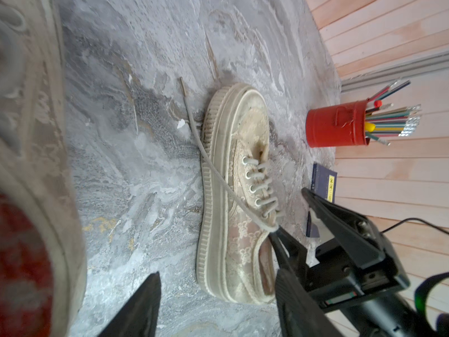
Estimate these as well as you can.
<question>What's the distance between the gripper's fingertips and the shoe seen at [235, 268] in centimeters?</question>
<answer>11.1 cm</answer>
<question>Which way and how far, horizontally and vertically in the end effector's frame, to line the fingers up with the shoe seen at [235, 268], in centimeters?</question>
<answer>1.8 cm to the right, 8.4 cm down</answer>
